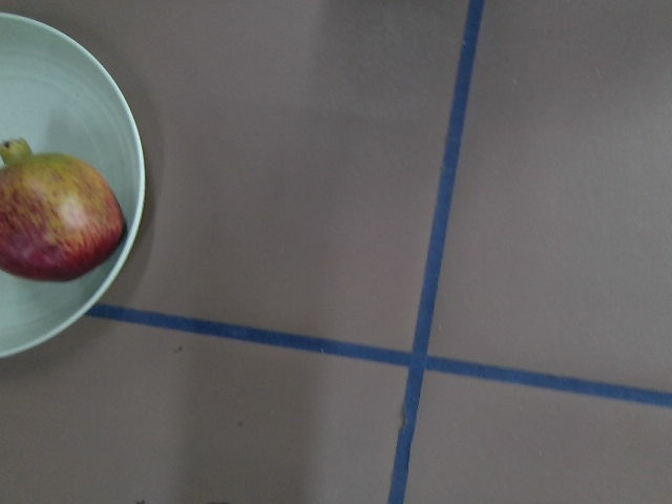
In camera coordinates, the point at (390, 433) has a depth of 0.326 meters.
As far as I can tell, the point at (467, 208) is 0.335 meters from the camera.
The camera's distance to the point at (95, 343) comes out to 0.332 meters.
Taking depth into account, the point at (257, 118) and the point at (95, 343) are 0.193 meters apart.
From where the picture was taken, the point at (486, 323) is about 0.328 meters away.
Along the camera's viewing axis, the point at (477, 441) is 0.326 meters out.
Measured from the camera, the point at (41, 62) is 0.334 meters away.
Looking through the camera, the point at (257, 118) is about 0.341 meters away.
